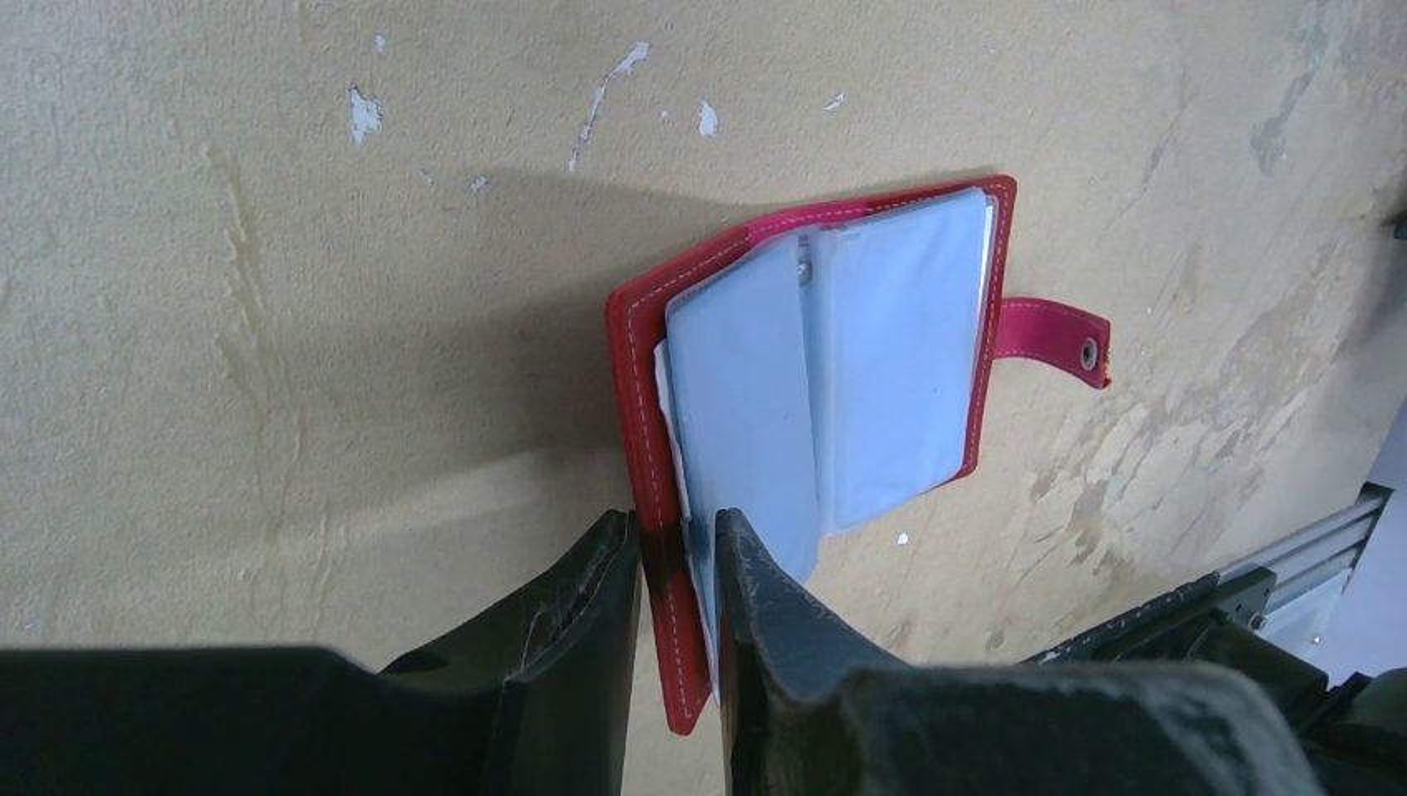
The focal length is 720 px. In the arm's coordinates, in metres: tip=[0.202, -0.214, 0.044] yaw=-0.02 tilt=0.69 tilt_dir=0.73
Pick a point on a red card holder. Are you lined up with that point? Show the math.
Red card holder: pixel (1037, 330)
Spot straight below the gripper: (671, 519)
Error right in the picture ≈ 0.147 m
Error up in the picture ≈ 0.016 m
Picture right, in the arm's axes = (cos(yaw), sin(yaw)) = (cos(-0.02), sin(-0.02)) = (1.000, -0.020)
Picture up, in the arm's axes = (-sin(yaw), cos(yaw)) = (0.020, 1.000)
Move = error right · picture right + error up · picture up = 0.147 · (1.000, -0.020) + 0.016 · (0.020, 1.000) = (0.147, 0.013) m
New position = tip + move = (0.202, -0.214) + (0.147, 0.013) = (0.349, -0.201) m
Length of the move = √(0.147² + 0.013²) = 0.148 m
Lined up (within 0.02 m)? 0.148 ≥ 0.02, so no
